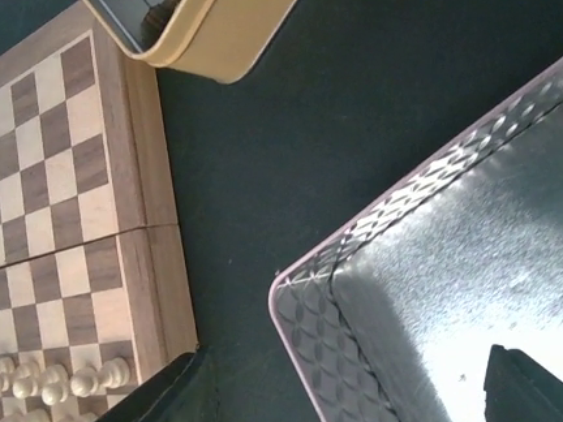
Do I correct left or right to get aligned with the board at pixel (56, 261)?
Left
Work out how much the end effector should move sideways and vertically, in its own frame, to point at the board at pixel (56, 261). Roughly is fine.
Left: 18 centimeters, down: 10 centimeters
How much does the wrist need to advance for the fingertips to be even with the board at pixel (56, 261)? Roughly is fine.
~19 centimeters
